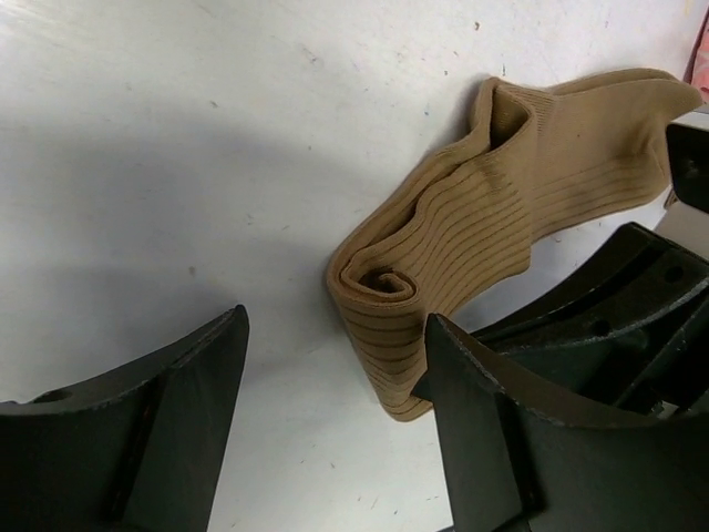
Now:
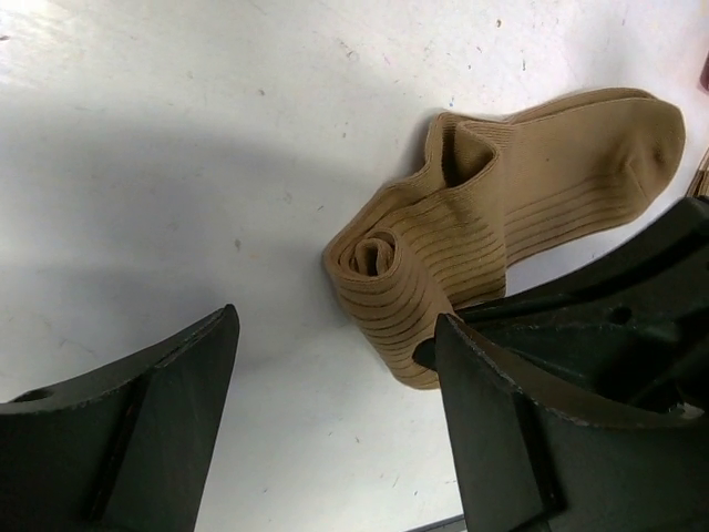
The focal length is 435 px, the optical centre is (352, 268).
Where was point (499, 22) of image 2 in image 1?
[477, 25]
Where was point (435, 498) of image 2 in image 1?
[416, 516]
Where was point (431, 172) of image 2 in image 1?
moved
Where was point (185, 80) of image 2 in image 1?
[124, 92]
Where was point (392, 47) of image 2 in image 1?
[361, 52]
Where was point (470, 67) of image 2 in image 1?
[446, 72]
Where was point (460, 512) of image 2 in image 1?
[442, 527]
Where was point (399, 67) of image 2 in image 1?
[369, 73]
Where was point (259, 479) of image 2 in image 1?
[227, 513]
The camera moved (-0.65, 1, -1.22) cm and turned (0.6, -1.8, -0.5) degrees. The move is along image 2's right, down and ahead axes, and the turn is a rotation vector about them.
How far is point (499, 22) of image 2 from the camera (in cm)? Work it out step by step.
Same point in image 1: (477, 25)
Lens distortion: small
Corrected for the turn = (477, 25) rotated by (-0.6, 1.8, 0.5) degrees = (493, 30)
Disparity in y = 30 − 22 = 8 px, too small to triangulate
Estimated depth ≈ 18.2 cm
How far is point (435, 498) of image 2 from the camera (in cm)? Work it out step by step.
Same point in image 1: (416, 516)
Lens distortion: small
Corrected for the turn = (416, 516) rotated by (-0.6, 1.8, 0.5) degrees = (428, 524)
Disparity in y = 524 − 498 = 26 px
Pixels from centre = 524 − 268 = 256 px
Depth = (focal length × move down − pixels from centre × move ahead) ÷ disparity = (435 × 1 − 256 × (-1.22)) ÷ 26 = (435 − (-312.32)) ÷ 26 = 747.32 ÷ 26 = 28.7 cm
